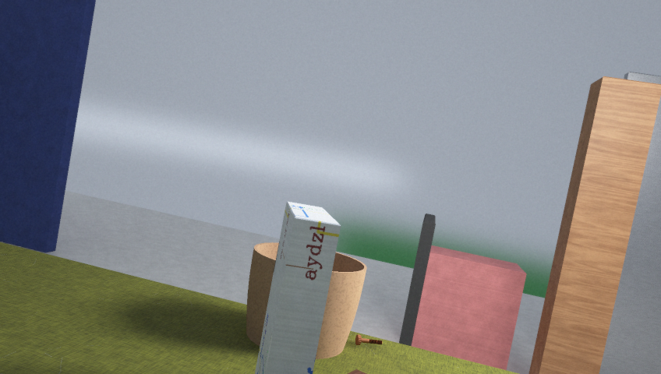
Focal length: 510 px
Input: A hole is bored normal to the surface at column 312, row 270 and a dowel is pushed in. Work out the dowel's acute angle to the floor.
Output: around 0 degrees
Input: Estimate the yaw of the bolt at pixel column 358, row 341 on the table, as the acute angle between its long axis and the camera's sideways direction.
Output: around 12 degrees
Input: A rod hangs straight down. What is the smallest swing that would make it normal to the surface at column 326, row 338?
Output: around 82 degrees
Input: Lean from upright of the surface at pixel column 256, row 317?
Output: around 7 degrees
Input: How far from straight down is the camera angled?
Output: around 87 degrees
